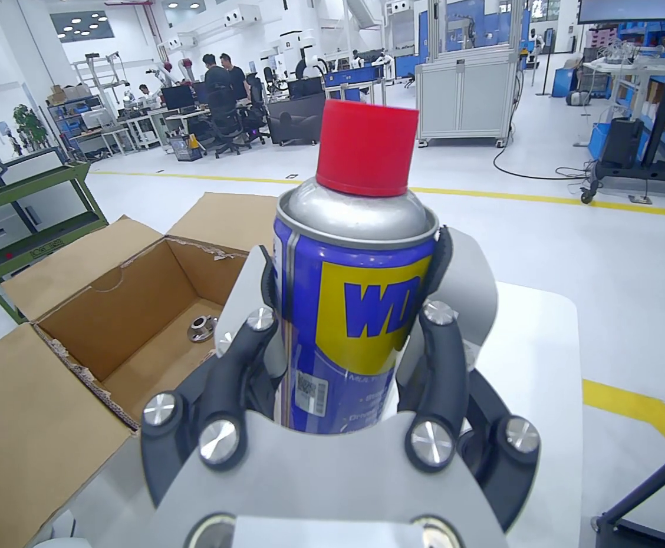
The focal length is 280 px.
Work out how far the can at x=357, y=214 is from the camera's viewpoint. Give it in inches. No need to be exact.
3 in
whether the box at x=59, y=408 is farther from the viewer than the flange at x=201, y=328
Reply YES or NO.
NO
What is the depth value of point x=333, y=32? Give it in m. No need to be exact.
4.89 m
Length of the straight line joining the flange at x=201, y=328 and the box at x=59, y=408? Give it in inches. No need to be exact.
10 in
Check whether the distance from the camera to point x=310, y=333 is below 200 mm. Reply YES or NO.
YES
